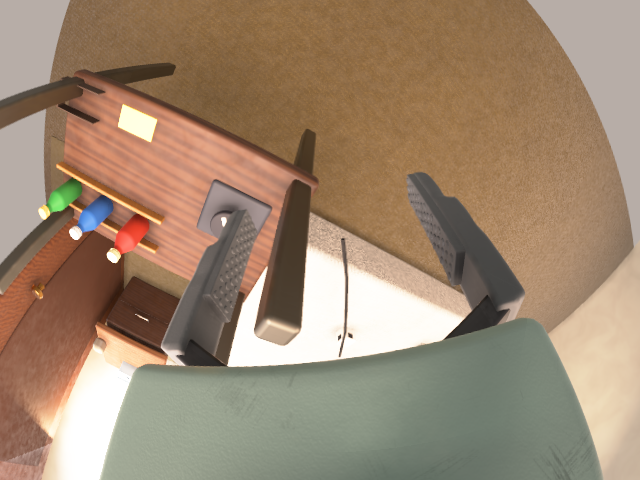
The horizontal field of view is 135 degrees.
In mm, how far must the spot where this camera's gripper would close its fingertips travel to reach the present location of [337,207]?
1305

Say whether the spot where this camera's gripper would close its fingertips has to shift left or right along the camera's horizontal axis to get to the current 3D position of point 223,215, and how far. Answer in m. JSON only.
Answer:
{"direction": "left", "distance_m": 0.183}

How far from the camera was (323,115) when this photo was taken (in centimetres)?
114.0

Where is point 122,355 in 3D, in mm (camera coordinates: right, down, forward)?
(-1432, 837, 1471)

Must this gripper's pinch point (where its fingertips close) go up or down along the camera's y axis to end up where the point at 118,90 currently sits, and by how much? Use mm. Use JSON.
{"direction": "up", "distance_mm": 267}

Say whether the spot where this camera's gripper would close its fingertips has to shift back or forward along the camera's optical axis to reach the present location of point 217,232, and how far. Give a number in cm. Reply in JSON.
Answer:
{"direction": "forward", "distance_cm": 36.8}

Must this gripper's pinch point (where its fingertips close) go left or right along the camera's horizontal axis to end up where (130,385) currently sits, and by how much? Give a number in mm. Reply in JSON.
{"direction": "left", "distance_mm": 45}

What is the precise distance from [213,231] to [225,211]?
5.2 cm

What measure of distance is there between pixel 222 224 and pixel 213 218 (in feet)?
0.069

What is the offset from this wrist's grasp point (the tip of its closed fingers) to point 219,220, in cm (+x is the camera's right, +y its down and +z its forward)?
(-19.3, -1.9, 35.2)

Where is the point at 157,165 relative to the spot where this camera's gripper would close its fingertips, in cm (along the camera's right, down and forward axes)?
(-32.7, -13.0, 32.4)

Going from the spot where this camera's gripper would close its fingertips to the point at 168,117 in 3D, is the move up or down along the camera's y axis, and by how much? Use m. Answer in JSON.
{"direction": "up", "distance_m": 0.204}

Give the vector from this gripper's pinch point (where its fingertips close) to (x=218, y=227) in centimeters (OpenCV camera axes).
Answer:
(-19.9, -0.6, 36.1)

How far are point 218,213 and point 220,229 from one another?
35mm

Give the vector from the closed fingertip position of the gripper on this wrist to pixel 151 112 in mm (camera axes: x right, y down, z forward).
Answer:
(-315, -217, 260)

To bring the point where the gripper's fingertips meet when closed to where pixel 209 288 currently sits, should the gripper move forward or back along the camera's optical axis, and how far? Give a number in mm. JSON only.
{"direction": "back", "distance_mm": 44}

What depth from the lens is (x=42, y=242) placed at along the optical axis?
40.2cm

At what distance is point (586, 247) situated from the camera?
5.184 feet

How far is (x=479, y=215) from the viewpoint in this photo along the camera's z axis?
4.712 ft

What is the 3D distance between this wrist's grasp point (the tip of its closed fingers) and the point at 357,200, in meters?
1.295
